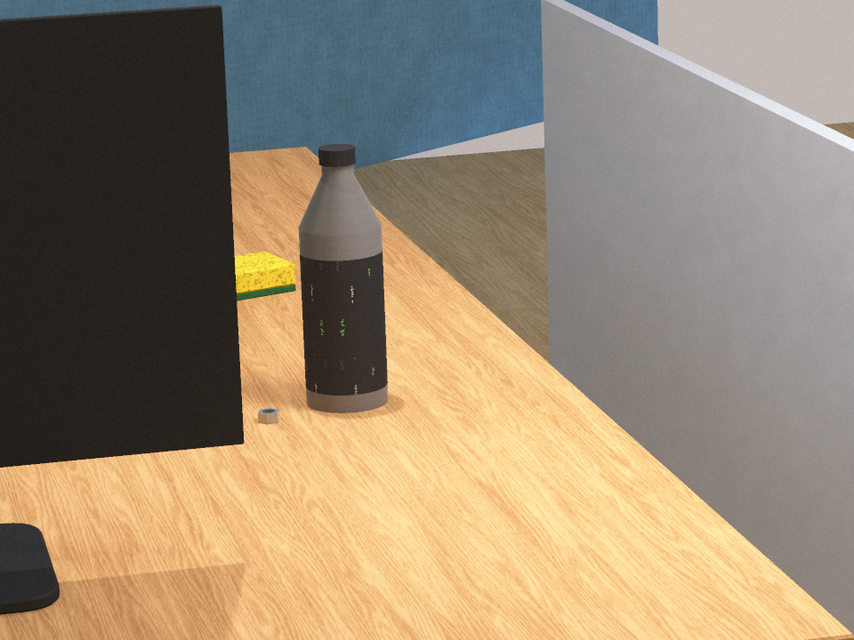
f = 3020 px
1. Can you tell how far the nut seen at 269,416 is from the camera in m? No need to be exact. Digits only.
2.4
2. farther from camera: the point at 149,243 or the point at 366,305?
point at 366,305
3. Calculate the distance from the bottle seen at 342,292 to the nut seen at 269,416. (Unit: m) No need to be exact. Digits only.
0.1
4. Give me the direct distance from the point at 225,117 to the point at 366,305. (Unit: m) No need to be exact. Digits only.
0.4
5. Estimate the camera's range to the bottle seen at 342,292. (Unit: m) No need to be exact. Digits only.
2.4
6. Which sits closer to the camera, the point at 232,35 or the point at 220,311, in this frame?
point at 220,311
